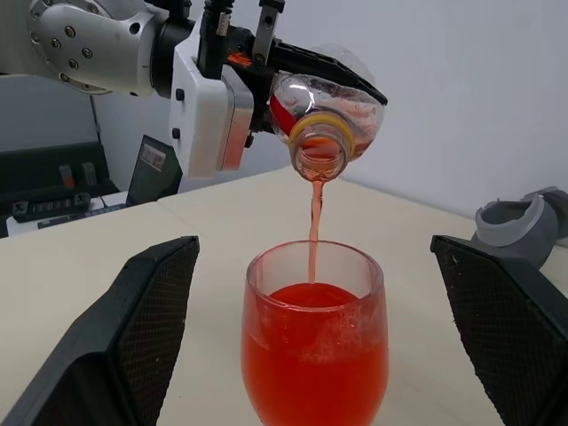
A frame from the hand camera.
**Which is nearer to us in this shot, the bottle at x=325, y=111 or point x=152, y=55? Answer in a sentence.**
In the depth comparison of the bottle at x=325, y=111 and point x=152, y=55, the closer one is the bottle at x=325, y=111.

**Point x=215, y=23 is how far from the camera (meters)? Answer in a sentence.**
Point x=215, y=23 appears at a camera distance of 0.150 m.

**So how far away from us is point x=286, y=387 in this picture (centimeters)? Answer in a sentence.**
From the lens, point x=286, y=387 is about 14.9 cm away.

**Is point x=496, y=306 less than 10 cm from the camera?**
yep

